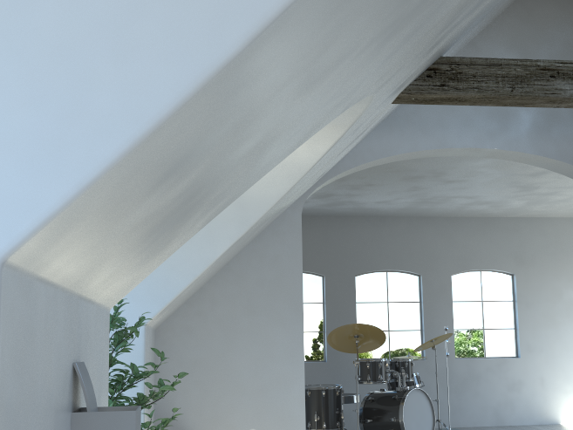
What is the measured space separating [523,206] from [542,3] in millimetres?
4665

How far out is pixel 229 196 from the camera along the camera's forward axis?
87.5 inches

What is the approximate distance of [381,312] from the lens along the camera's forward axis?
1080 centimetres

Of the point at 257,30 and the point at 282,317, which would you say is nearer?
the point at 257,30

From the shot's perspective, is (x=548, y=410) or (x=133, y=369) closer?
(x=133, y=369)

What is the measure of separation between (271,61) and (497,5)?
3824mm

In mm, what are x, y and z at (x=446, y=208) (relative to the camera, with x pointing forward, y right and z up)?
(10366, 2145, 81)

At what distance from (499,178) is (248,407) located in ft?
14.7

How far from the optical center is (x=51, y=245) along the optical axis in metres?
1.09

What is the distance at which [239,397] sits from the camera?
524cm

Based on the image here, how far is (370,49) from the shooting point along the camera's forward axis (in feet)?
6.34

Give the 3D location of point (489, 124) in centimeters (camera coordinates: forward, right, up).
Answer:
(579, 152, 68)

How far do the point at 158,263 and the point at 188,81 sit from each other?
130 centimetres

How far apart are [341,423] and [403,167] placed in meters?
2.79

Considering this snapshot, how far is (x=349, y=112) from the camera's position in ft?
11.5

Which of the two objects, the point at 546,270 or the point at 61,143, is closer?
the point at 61,143

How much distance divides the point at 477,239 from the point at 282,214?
622 cm

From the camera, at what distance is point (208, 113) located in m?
1.16

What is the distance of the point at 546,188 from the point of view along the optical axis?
909 centimetres

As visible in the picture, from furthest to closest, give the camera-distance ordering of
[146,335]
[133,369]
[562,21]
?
[562,21]
[146,335]
[133,369]

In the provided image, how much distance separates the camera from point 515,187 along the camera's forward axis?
8951mm

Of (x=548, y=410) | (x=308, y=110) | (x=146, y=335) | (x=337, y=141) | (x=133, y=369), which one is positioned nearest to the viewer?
(x=308, y=110)

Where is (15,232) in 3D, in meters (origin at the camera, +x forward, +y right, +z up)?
(0.97, -0.34, -0.02)
